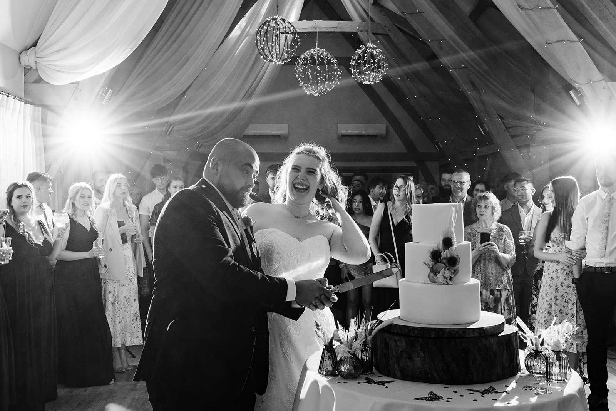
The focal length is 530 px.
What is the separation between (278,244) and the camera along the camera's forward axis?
2.26 metres

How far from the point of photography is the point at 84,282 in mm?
3973

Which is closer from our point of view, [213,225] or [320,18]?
[213,225]

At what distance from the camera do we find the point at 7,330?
3158 mm

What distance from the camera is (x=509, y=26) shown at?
22.0 feet

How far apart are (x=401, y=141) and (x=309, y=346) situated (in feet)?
36.6

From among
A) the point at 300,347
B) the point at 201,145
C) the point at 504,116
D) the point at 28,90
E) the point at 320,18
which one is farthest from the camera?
the point at 320,18

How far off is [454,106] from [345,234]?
21.9 ft

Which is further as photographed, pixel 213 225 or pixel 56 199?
pixel 56 199

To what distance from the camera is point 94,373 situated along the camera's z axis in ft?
12.8

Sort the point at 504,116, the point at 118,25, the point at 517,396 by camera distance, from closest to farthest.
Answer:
the point at 517,396 → the point at 118,25 → the point at 504,116

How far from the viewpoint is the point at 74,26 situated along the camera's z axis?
3.59 metres

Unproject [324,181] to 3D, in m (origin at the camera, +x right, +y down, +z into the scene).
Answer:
(0.07, -0.11, 2.38)

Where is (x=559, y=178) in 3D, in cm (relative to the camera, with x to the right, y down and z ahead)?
(170, -18, 359)

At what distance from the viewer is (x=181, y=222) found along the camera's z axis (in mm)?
1667

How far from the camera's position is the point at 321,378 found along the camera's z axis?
1710mm

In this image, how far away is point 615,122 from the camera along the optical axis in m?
4.18

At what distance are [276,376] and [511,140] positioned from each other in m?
5.68

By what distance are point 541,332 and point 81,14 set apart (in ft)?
10.9

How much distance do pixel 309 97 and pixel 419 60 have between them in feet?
15.2

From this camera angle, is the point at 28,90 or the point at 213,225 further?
the point at 28,90

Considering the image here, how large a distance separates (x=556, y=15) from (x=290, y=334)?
3.15m

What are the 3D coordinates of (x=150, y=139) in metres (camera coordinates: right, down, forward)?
(-1.88, -0.79, 6.38)
